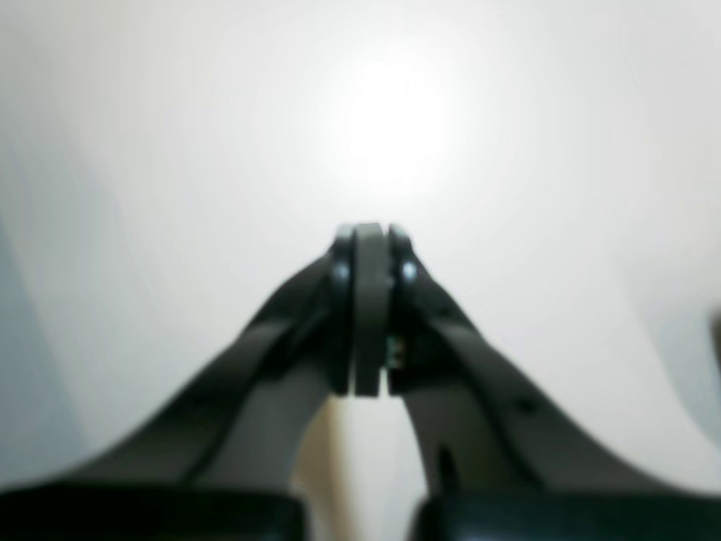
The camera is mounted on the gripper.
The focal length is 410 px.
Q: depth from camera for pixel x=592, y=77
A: 20.0 centimeters
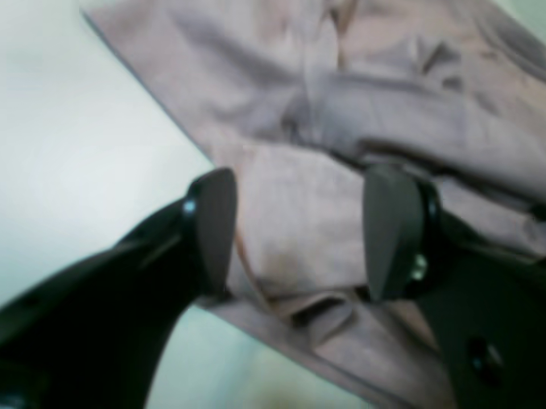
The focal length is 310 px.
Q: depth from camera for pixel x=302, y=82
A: 22.4 centimeters
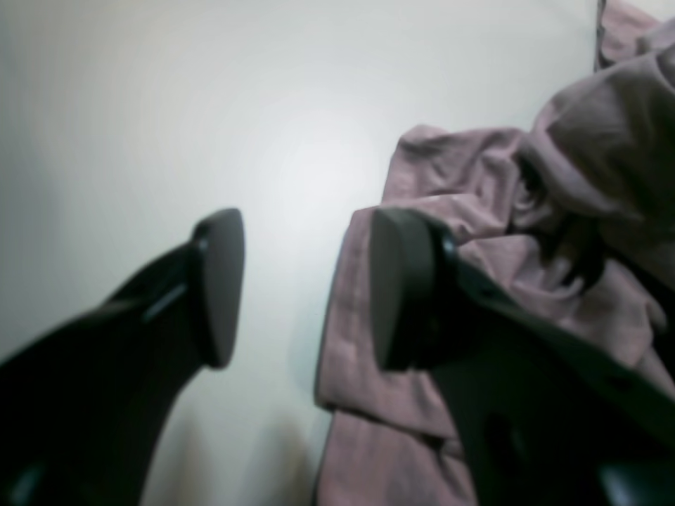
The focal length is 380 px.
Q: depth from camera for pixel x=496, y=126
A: 27.4 centimeters
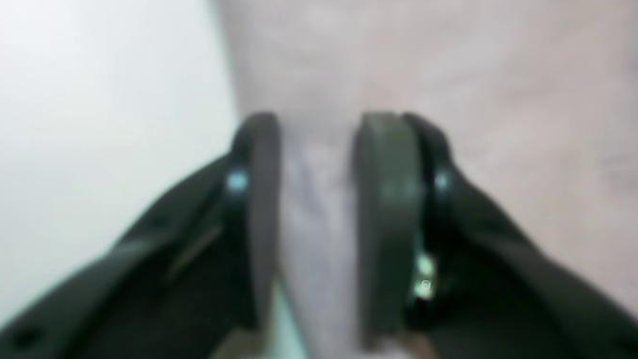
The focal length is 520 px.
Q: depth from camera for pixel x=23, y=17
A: 10.9 centimeters
